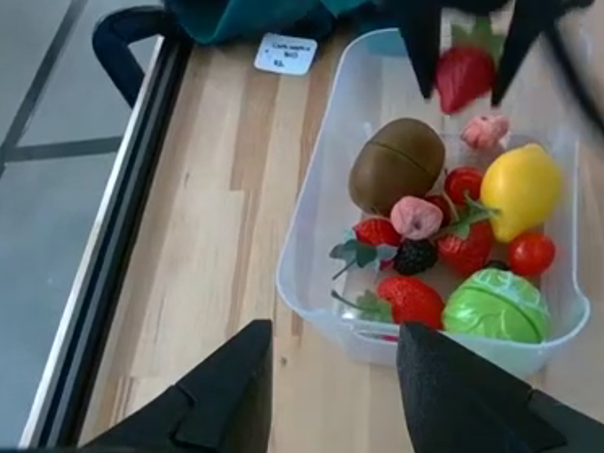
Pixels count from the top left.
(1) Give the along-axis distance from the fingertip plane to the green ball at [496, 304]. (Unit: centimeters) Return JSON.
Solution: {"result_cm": 12.4}
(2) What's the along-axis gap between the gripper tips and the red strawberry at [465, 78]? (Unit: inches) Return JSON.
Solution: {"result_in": 6.6}
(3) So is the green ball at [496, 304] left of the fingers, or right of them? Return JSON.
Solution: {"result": "right"}
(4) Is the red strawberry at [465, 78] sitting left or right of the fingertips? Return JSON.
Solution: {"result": "right"}
